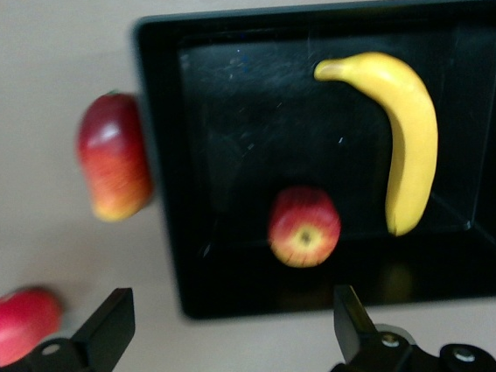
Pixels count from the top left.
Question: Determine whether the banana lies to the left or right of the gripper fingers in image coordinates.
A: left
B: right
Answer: B

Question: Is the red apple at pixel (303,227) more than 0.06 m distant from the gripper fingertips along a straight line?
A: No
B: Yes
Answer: B

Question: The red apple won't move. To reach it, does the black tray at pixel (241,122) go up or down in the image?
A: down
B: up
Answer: A

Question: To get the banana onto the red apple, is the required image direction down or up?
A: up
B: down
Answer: B

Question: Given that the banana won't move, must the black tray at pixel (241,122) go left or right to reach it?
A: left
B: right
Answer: B

